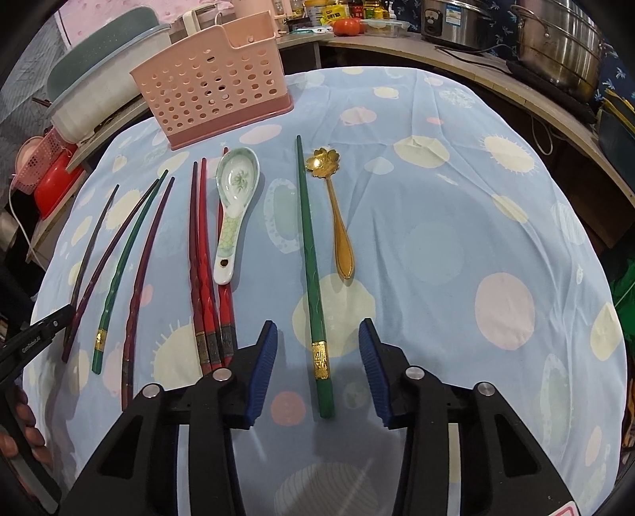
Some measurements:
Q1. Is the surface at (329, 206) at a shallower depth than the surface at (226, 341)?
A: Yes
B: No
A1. B: No

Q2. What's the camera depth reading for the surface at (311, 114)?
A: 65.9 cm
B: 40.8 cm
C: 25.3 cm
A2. C: 25.3 cm

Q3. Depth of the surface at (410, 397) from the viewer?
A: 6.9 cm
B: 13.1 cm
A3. A: 6.9 cm

